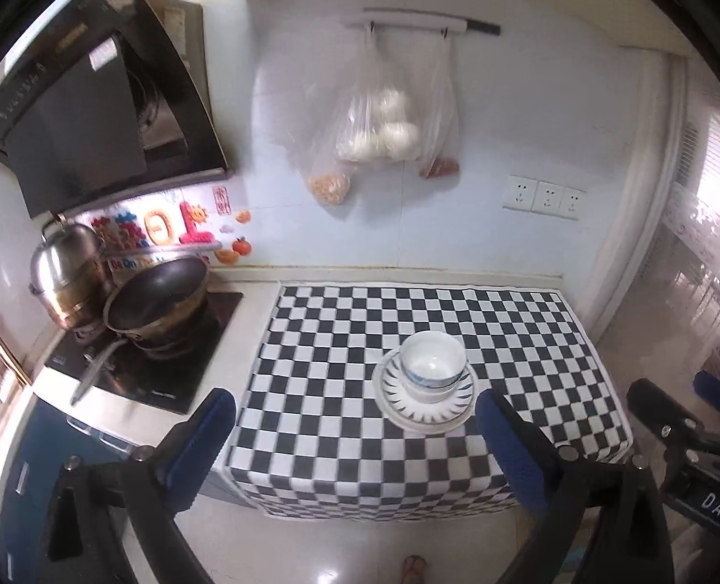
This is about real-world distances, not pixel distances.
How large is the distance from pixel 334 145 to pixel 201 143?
0.863ft

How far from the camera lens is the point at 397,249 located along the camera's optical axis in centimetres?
70.5

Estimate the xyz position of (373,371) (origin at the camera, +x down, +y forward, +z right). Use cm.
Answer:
(14.8, 54.1, 2.5)

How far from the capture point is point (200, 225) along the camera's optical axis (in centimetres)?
67.9

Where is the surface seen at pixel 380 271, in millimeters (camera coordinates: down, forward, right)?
(-51, 742, 51)

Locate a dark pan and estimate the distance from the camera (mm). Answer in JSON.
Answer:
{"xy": [156, 304], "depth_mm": 592}

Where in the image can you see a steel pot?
(69, 278)

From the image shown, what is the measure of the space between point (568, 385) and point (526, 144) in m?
0.520

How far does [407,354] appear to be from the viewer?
17.49 inches

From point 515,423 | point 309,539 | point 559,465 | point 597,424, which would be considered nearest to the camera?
point 559,465

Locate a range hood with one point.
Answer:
[86, 116]

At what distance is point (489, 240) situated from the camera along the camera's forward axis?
67.2 centimetres

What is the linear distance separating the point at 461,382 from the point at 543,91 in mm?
620

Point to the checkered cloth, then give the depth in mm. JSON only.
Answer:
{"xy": [352, 343], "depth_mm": 596}

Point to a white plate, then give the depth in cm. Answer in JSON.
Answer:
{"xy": [424, 413], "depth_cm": 44.1}

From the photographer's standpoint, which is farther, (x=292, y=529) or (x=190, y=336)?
(x=292, y=529)

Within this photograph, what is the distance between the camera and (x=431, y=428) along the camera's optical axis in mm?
414

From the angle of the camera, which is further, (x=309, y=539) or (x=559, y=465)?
(x=309, y=539)

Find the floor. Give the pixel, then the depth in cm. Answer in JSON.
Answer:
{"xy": [332, 555], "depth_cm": 72.0}

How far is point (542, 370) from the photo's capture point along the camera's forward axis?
525 millimetres

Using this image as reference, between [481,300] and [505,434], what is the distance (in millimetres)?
663

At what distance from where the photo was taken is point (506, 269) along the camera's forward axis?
72.0cm

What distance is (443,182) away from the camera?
589 millimetres
